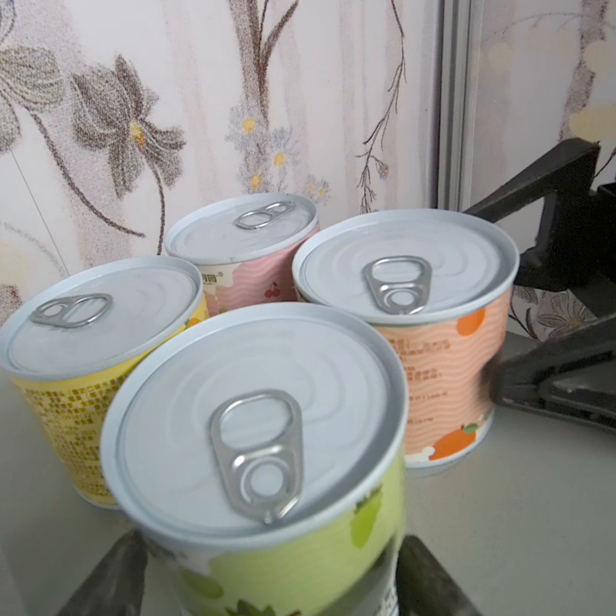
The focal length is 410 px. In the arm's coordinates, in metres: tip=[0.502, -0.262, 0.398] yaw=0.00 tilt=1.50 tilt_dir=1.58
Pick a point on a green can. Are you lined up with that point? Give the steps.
Green can: pixel (260, 421)
Where the gripper would land if it went straight down: (266, 550)
Offset right in the picture: about 0.003 m
Offset up in the picture: about 0.012 m
Picture right, in the arm's axes = (cos(yaw), sin(yaw)) = (cos(0.00), sin(0.00)) = (1.000, 0.000)
Picture up, in the arm's axes = (-sin(yaw), cos(yaw)) = (0.000, 1.000)
Move = offset right * picture right + offset up * picture up = 0.003 * (1.000, 0.000) + 0.012 * (0.000, 1.000) = (0.003, 0.012) m
Target = tip + move = (0.502, -0.262) + (0.003, 0.012) = (0.505, -0.250) m
Length of the move = sqrt(0.003^2 + 0.012^2) = 0.012 m
Lined up (within 0.02 m)? 0.012 < 0.02, so yes
